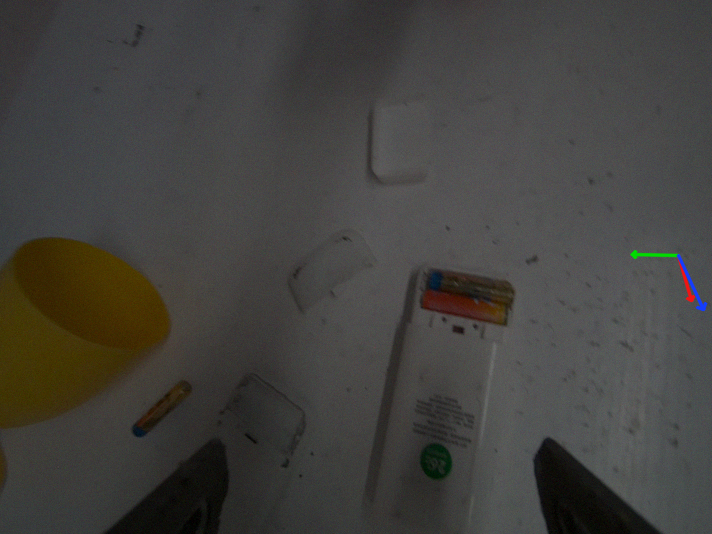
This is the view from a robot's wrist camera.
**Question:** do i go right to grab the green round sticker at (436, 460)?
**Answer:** Yes

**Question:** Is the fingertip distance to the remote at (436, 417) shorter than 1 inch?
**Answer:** No

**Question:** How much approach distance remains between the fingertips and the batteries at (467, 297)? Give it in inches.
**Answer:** Counting only the direction the gripper points, the batteries at (467, 297) is ahead of the jaw tips by 3 inches.

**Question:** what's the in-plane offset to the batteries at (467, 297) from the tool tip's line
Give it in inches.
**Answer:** Pointing the fingers straight at the batteries at (467, 297) calls for a shift of 2 inches to the right and 0 inches up.

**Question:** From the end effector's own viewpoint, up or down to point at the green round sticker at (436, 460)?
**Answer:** For the jaws to point directly at the green round sticker at (436, 460), the camera frame direction is down.

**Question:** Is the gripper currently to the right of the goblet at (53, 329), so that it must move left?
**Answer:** Yes

